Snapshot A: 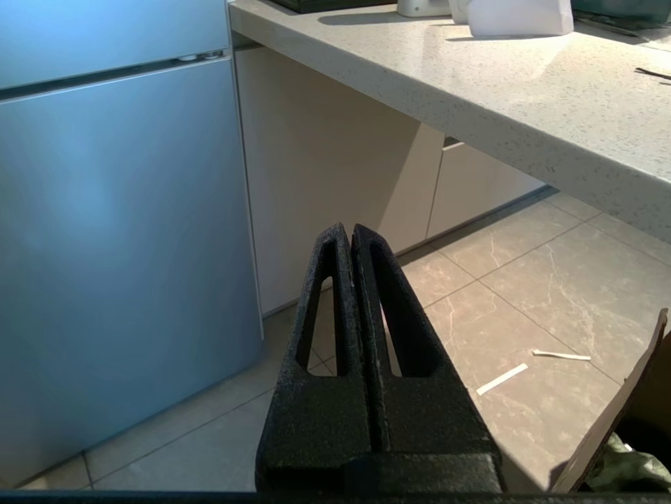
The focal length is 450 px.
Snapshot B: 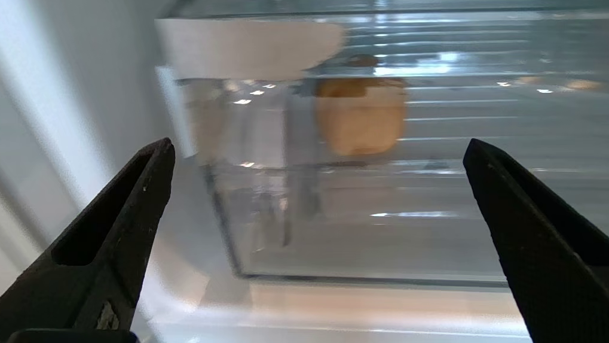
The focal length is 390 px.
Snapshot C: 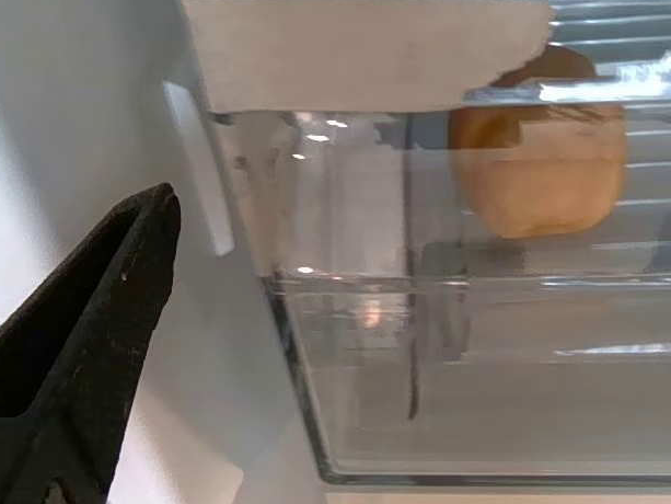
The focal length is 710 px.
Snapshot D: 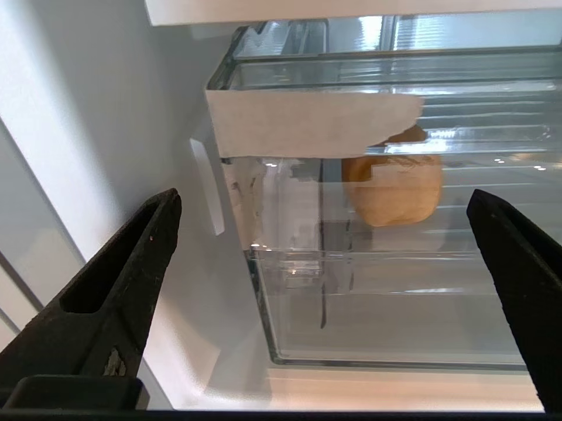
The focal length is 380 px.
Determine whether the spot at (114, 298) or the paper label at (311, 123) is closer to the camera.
That would be the spot at (114, 298).

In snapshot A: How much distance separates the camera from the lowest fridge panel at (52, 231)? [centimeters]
It's about 67.3 cm away.

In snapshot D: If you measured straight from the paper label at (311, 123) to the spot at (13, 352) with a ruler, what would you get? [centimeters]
8.3 cm or so.

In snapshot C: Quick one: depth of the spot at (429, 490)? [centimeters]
Around 19.4 cm.

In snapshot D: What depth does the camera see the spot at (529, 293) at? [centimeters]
Somewhere near 8.9 cm.

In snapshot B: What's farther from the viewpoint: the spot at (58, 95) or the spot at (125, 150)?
The spot at (125, 150) is further away.

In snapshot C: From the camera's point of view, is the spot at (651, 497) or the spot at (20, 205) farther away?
The spot at (651, 497), by depth.

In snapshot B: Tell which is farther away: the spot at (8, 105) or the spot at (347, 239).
That's the spot at (347, 239).

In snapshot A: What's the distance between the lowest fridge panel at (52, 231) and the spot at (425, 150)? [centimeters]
I get 90.1 cm.

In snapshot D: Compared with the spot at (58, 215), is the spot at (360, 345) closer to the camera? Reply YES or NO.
NO

